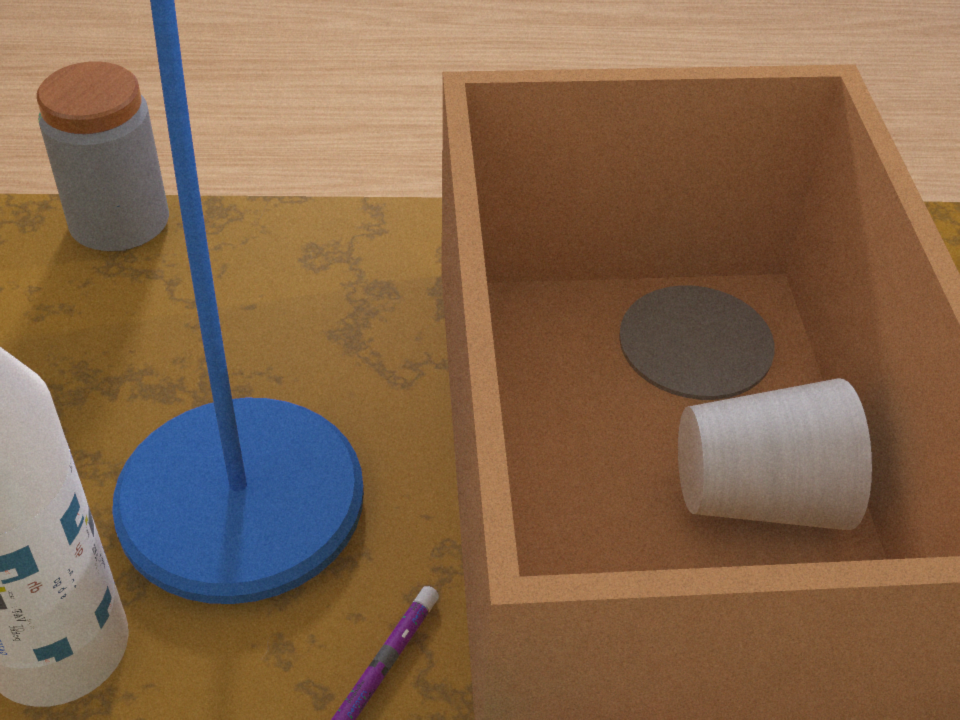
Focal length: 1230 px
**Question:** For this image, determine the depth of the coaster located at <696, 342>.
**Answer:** 0.832 meters.

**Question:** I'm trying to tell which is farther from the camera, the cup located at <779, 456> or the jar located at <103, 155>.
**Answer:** The jar.

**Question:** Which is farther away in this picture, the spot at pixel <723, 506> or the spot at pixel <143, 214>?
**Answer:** The spot at pixel <143, 214>.

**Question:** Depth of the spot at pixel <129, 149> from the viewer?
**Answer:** 0.830 meters.

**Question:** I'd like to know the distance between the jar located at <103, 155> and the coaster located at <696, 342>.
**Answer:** 0.416 meters.

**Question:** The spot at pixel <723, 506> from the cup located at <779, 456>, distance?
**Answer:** 0.043 meters.

